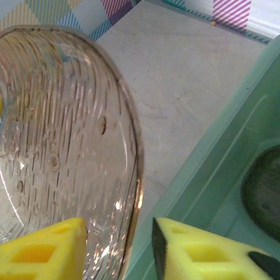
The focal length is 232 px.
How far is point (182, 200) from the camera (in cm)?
19.9
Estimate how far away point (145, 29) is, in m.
0.581
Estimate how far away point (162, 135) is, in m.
0.434
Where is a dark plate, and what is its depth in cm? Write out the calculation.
Position in the image: (277, 189)
Endpoints: (273, 146), (273, 237)
Size in pixels = 237 - 146 = 91 px
Actual size ≈ 12.2 cm
Distance = focal length × actual size / size in pixels = 232 × 12.2 / 91 = 31.1 cm
